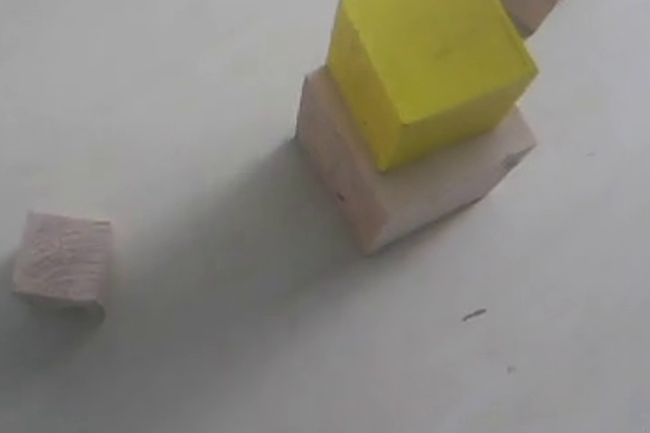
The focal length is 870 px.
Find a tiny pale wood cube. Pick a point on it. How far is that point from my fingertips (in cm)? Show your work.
Where the fingertips would meet: pixel (324, 420), depth ≈ 12.0 cm
Tiny pale wood cube: pixel (64, 252), depth ≈ 40.5 cm
Ahead = object depth - fingertip depth = 40.5 - 12.0 = 28.5 cm
Right of the fingertips ≈ -11.6 cm
Down from the fingertips ≈ -0.2 cm
Distance = √(ahead² + right² + down²) = √(28.5² + (-11.6)² + (-0.2)²) = 30.8 cm
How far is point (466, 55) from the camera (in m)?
0.34
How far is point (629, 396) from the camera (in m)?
0.45
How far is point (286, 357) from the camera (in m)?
0.44
